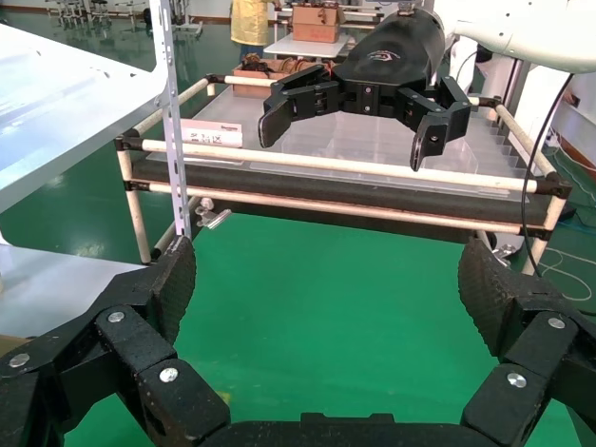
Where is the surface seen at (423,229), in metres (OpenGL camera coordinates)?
(0.306, -0.015, -1.002)

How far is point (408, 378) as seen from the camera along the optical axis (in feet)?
1.781

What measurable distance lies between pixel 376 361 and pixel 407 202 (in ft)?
1.618

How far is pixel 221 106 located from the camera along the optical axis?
54.39 inches

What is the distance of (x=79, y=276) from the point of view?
0.863 meters

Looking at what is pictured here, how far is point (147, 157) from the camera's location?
3.610 feet

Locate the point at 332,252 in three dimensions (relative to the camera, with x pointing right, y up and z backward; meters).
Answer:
(0.063, -0.053, -0.759)

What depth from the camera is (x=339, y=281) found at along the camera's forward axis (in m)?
0.695

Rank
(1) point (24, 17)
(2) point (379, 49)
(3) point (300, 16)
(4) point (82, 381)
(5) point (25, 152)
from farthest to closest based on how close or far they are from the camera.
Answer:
(1) point (24, 17), (3) point (300, 16), (5) point (25, 152), (2) point (379, 49), (4) point (82, 381)

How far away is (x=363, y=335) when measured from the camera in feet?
1.973

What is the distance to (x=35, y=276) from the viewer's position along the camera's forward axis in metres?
0.860

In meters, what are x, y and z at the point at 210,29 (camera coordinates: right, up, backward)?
(-1.197, 2.657, -5.713)

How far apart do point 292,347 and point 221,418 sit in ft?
1.707

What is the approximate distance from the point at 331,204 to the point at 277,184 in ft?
0.469

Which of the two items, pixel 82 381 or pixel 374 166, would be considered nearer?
pixel 82 381

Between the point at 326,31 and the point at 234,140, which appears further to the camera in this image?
the point at 326,31

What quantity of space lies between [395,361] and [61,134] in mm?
510

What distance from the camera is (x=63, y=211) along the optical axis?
236.4 centimetres

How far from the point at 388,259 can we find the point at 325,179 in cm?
33.5

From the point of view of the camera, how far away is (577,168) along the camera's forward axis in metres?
2.914

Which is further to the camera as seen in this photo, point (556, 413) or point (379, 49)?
point (556, 413)

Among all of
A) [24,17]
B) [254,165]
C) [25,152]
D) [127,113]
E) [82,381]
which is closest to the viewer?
[82,381]

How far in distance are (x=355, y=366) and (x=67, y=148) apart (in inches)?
17.25
